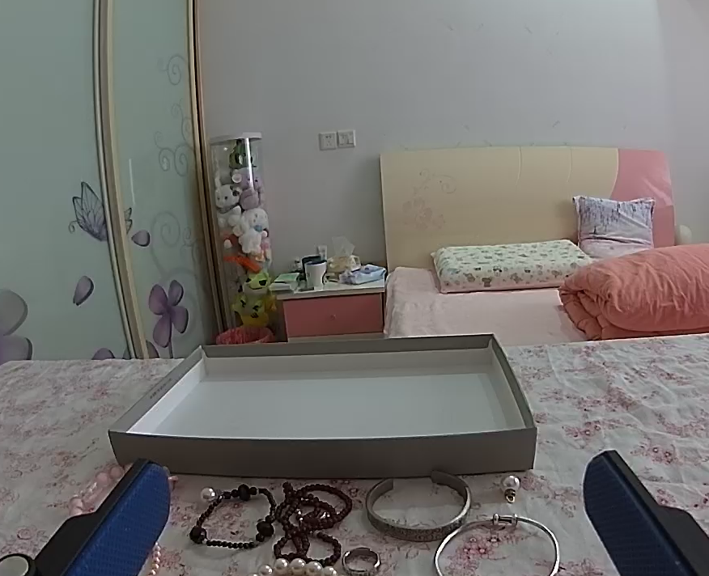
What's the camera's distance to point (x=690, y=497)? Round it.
25 cm
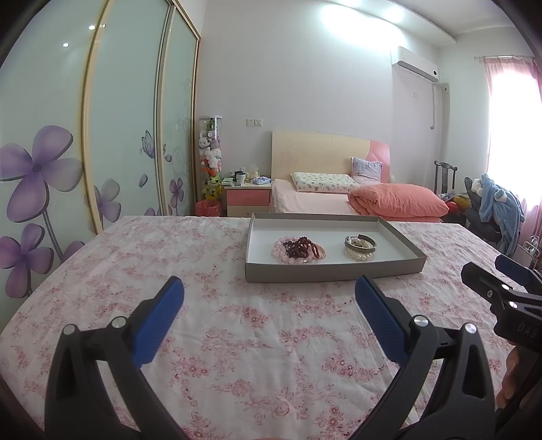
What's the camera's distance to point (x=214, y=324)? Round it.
22 cm
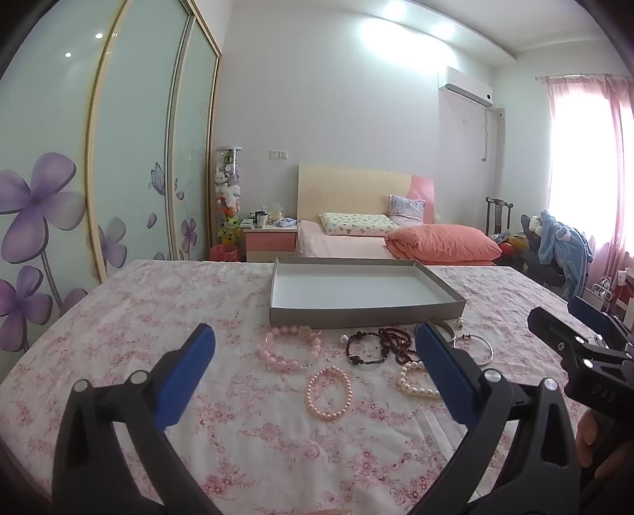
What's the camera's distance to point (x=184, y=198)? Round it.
161 cm
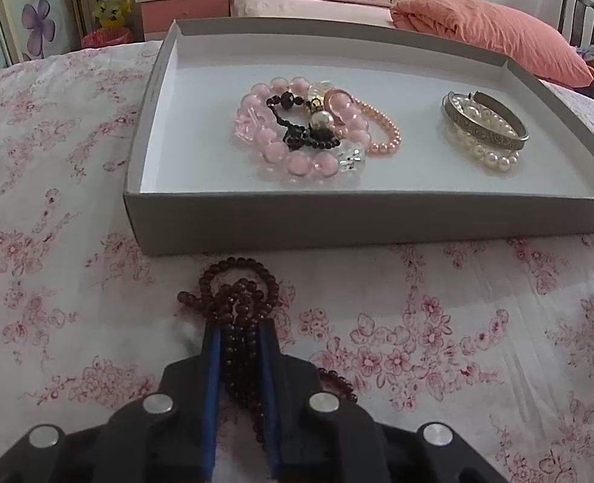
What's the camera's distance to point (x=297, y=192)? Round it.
13 cm
